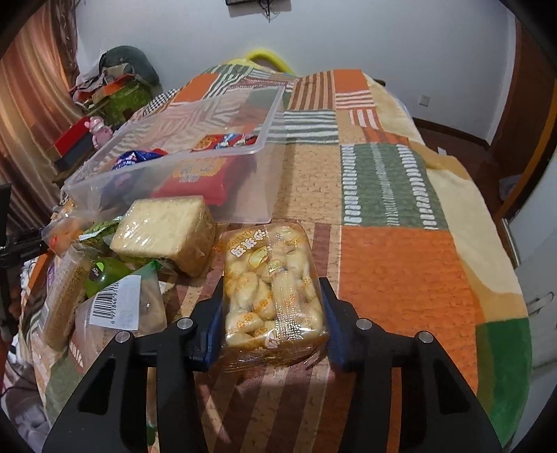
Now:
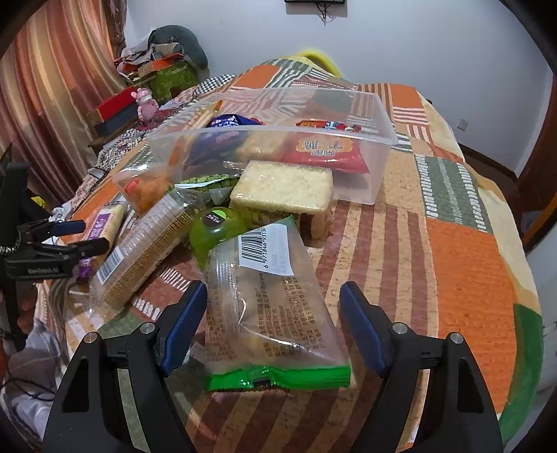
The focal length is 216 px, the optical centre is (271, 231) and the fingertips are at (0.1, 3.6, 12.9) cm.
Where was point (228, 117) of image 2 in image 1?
[127, 155]
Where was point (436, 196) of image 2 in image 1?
[363, 193]
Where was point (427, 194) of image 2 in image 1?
[349, 194]
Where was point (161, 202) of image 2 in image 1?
[64, 259]
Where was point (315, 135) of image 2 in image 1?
[188, 162]
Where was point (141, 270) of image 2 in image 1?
[64, 318]
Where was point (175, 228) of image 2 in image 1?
[78, 280]
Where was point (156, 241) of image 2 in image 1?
[66, 293]
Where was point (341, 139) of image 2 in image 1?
[213, 161]
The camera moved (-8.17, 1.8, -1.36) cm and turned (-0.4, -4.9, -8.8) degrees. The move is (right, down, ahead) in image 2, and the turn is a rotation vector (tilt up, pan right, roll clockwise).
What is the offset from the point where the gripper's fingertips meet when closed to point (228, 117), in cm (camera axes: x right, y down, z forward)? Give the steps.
In image 1: (127, 155)
Lens distortion: too large to triangulate
Depth: about 23.9 cm
Right of the camera: about -5.5 cm
Down from the camera: about -14.3 cm
Offset = (right, down, depth) - fingertips = (-5.5, -14.3, 23.9) - (0.1, 3.6, 12.9) = (-5.6, -17.9, 11.0) cm
Would the fingertips close on that exact spot? no
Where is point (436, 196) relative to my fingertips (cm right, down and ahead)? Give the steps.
In image 1: (363, 193)
Lens distortion: too large to triangulate
Depth: about 18.7 cm
Right of the camera: about 18.5 cm
Down from the camera: about -3.9 cm
Offset = (right, down, depth) - fingertips = (18.5, -3.9, 18.7) - (0.1, 3.6, 12.9) = (18.4, -7.5, 5.8) cm
Would the fingertips close on that exact spot? no
